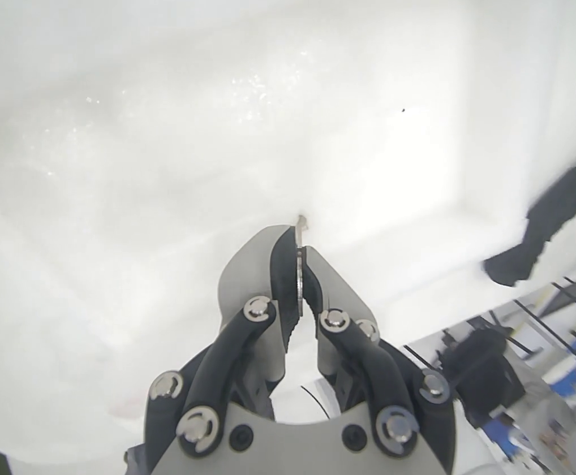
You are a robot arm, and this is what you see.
The picture puts point (534, 288) at a depth of 0.402 m.
The picture puts point (334, 237) at a depth of 0.194 m.
How much farther point (127, 199) is than point (65, 145) from the camera: 0.022 m.
The depth of point (569, 360) is 2.273 m.
Between point (515, 291) and point (370, 11), the nearer to the camera turns out to be point (370, 11).
The segment joining point (127, 199) and point (334, 237) has a length of 0.129 m.
